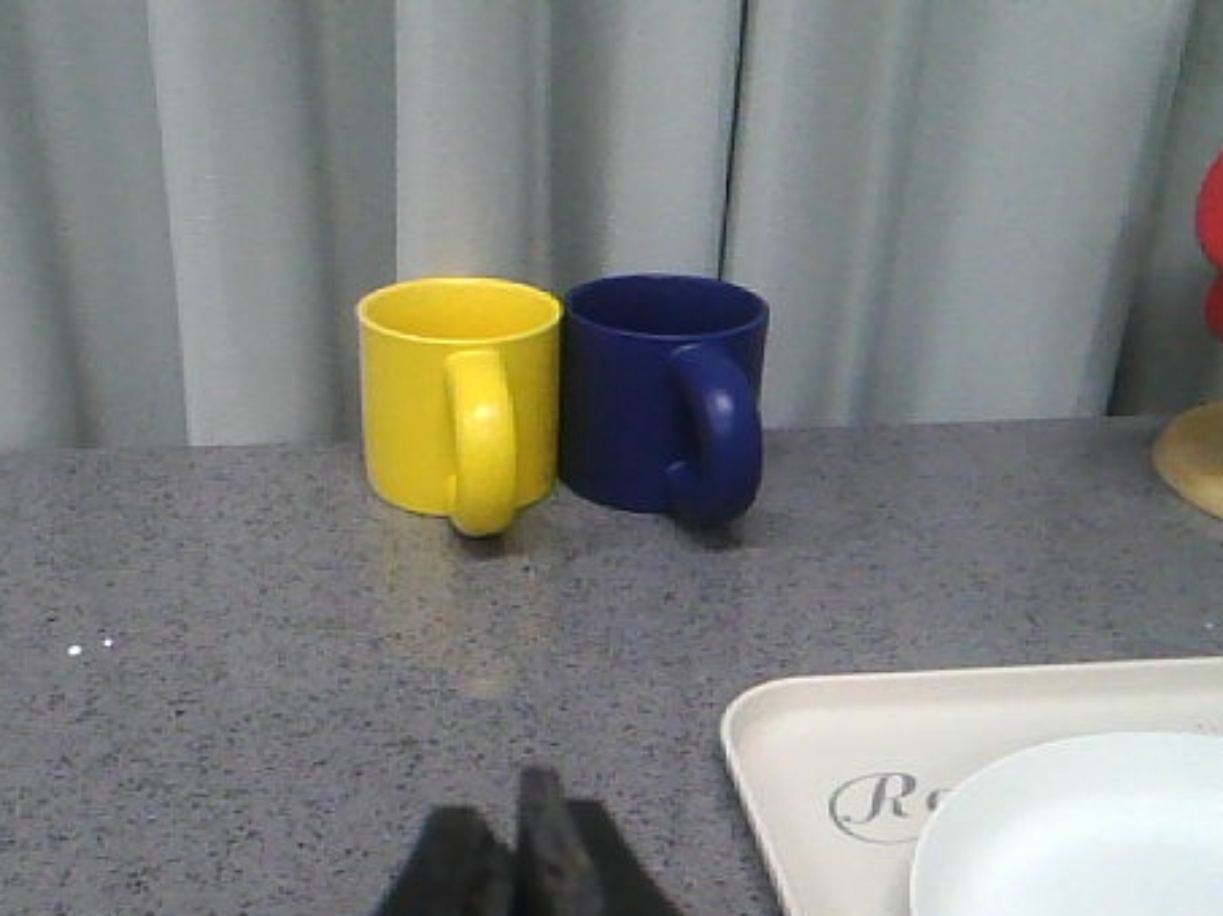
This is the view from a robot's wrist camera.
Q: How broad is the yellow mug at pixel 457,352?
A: Somewhere near 0.083 meters.
